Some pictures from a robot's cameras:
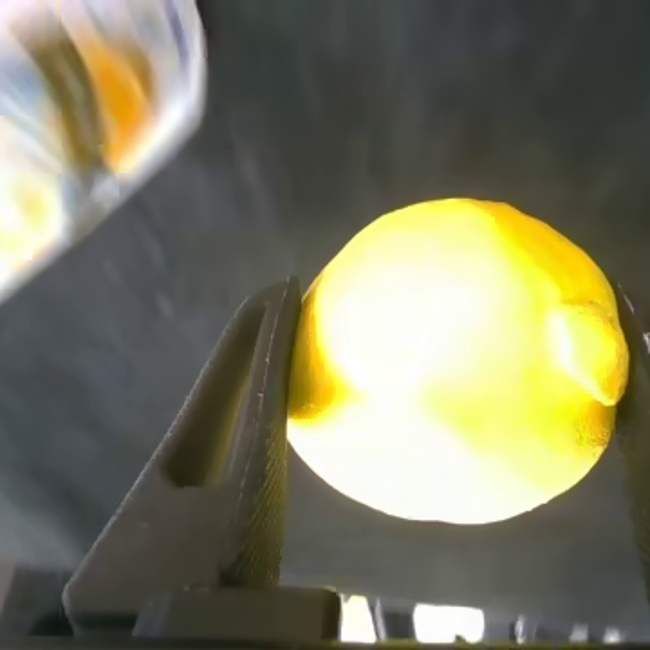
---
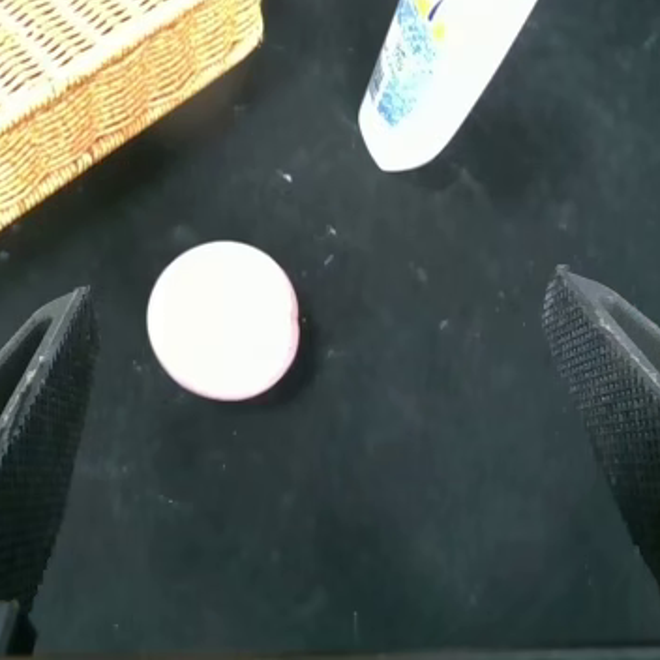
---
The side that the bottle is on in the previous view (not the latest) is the left.
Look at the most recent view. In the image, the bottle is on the right.
